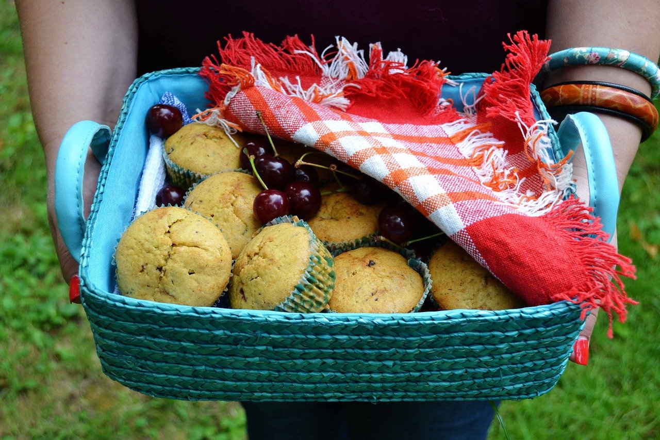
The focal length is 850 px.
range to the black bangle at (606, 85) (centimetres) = 56.8
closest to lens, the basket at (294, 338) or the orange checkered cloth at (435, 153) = basket
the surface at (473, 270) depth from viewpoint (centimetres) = 51.9
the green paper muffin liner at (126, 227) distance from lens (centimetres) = 55.4
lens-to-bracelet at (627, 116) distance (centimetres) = 57.6
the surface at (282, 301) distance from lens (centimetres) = 50.3
